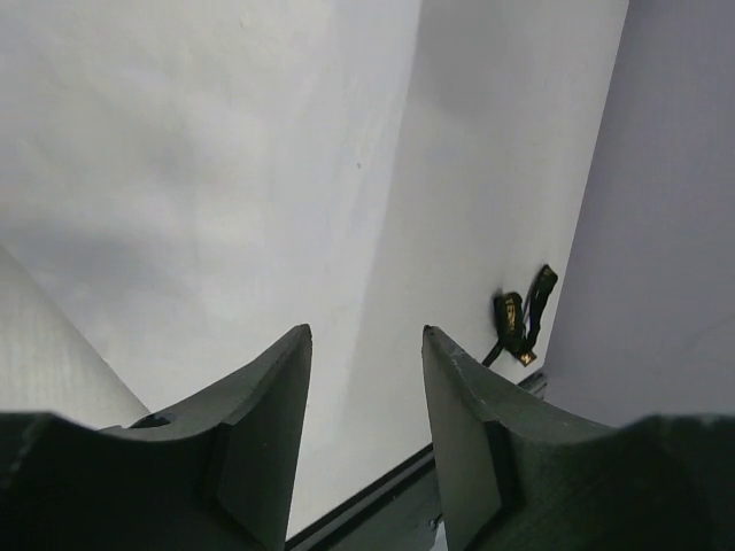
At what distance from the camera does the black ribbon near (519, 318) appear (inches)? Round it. 22 in
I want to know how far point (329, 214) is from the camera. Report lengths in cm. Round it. 28 cm
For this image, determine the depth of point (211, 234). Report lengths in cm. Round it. 22 cm
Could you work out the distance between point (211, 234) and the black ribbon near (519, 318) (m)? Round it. 0.45 m
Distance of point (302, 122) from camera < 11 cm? no
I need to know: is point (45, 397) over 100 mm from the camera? yes
